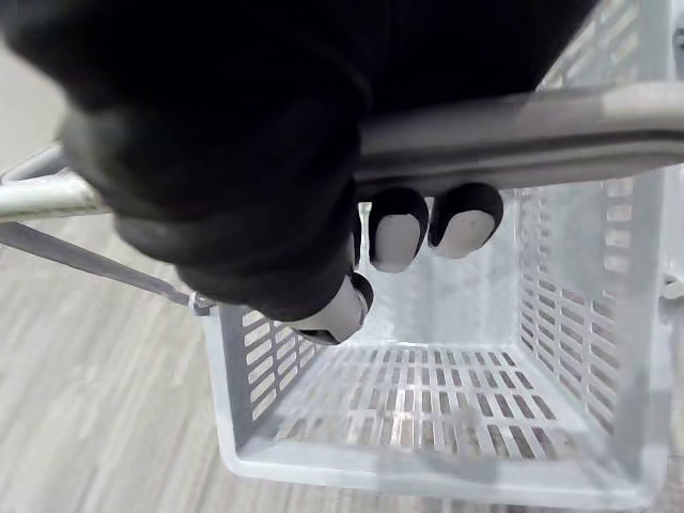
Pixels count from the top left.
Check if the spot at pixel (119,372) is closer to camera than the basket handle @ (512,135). no
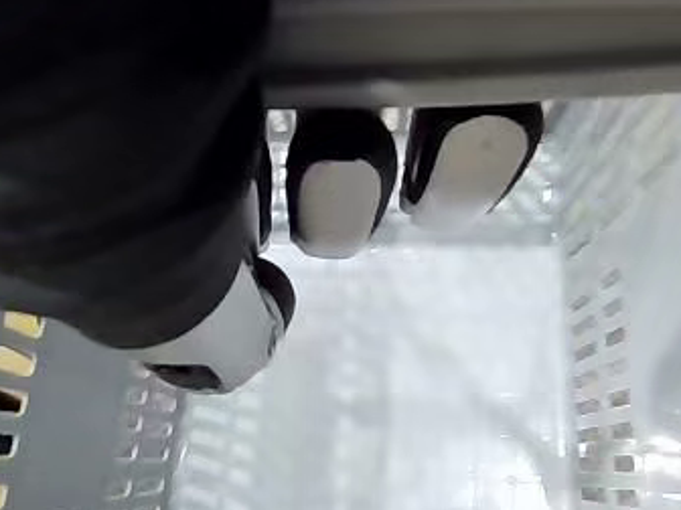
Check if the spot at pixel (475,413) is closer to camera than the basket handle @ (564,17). no
